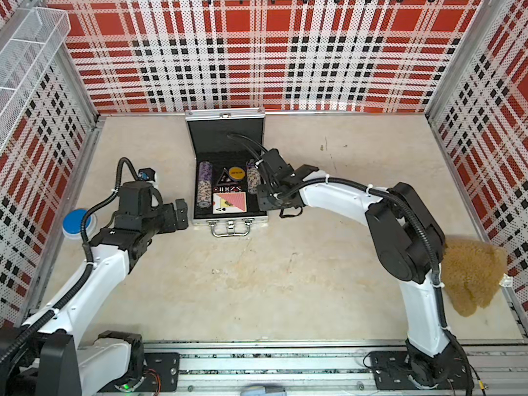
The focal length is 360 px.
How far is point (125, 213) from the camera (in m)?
0.67
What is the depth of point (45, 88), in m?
1.00
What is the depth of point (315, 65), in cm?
114.2
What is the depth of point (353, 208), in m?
0.59
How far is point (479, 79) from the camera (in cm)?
102.3
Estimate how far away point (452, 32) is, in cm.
102.9
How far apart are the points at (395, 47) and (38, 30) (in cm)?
99.0
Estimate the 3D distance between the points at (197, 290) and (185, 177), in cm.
32.8
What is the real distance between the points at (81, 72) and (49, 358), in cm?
92.6
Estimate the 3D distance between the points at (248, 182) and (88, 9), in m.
0.64
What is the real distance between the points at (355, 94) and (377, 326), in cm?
73.2
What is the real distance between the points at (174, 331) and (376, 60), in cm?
94.9
